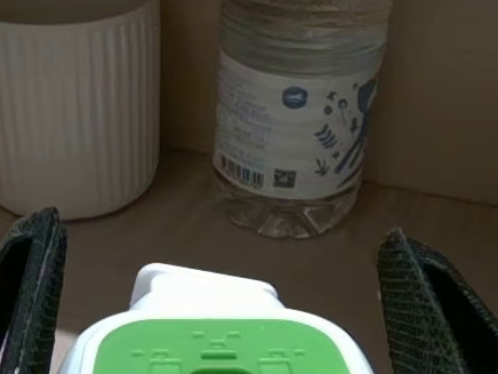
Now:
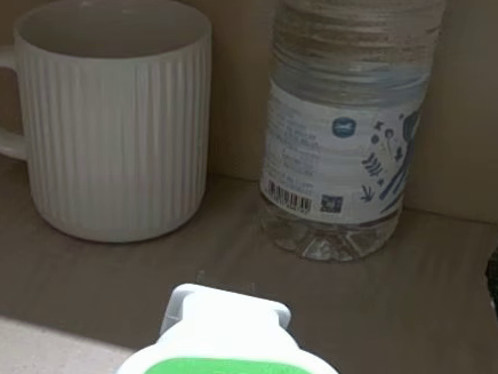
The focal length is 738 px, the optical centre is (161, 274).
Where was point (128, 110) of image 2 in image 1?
[69, 80]
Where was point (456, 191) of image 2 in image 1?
[418, 164]
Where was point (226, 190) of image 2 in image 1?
[181, 164]
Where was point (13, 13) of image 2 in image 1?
out of view
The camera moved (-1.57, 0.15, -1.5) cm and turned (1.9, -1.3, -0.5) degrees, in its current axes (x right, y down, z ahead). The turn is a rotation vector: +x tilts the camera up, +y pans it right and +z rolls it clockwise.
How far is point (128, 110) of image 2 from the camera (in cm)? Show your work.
Match in image 1: (69, 80)
Lens distortion: small
With the camera's turn undone = (69, 80) rotated by (-1.9, 1.3, 0.5) degrees = (88, 106)
Shift in x = 88 − 128 = -40 px
Pixels from centre = 88 − 161 = -73 px
Depth = (focal length × move right − pixels from centre × move ahead) / shift = (738 × (-1.57) − (-73) × (-1.5)) / (-40) = (-1158.66 − 109.5) / (-40) = -1268.16 / (-40) = 31.7 cm
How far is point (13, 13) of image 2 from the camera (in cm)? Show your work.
Match in image 1: out of view, so can't triangulate
Estimated depth ≈ 40.8 cm
